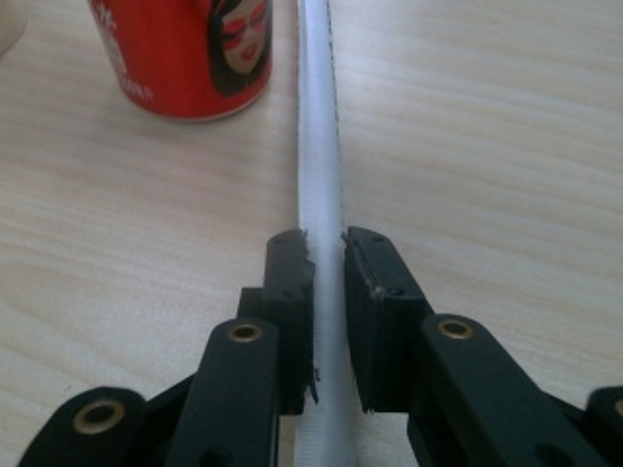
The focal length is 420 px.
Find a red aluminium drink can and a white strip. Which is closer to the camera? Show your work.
Red aluminium drink can: pixel (187, 45), depth ≈ 11.9 cm
White strip: pixel (324, 442), depth ≈ 8.0 cm
Depths: 8.0 < 11.9
Closer: white strip
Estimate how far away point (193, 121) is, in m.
0.15
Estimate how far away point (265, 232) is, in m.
0.13
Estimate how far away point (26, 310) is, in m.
0.11
